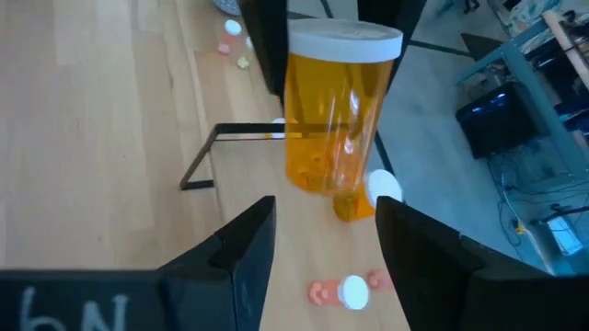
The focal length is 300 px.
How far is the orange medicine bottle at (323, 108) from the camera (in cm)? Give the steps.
Real span: about 3.9 cm
Opposite edges: (285, 106), (379, 113)
Span in pixels = sqrt((379 - 285)^2 + (113 - 106)^2) = 94 px
Distance from the camera = focal length * real span / span in pixels = 300 * 3.9 / 94 = 12.4 cm
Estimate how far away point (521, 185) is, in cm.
251.1
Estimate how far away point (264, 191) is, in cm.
30.6
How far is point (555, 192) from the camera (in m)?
2.565
